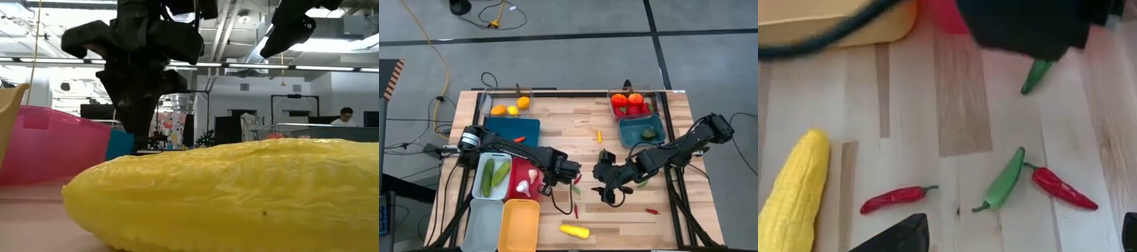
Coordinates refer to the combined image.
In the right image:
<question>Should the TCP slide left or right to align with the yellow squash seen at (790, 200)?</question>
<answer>left</answer>
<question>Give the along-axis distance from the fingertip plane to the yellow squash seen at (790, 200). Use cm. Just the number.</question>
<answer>13.2</answer>
